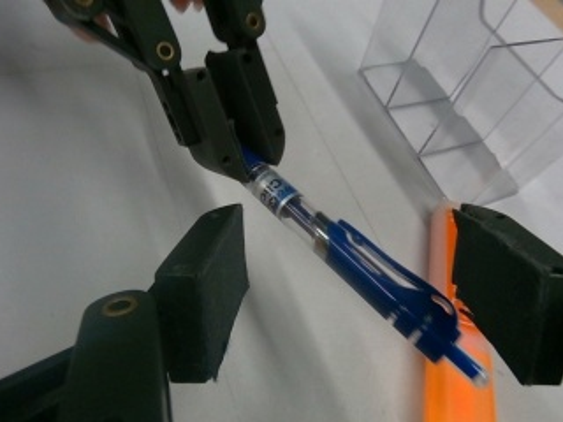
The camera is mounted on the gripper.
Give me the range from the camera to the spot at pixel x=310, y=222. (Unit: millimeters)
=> Roughly 122 millimetres.
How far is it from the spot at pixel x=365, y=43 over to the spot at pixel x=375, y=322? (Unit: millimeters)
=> The distance is about 214 millimetres.
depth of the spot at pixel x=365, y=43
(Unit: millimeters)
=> 287 millimetres from the camera.
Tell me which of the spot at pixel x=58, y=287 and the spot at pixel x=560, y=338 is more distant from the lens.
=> The spot at pixel x=58, y=287, by depth.
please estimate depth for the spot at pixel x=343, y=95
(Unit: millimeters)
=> 252 millimetres from the camera.
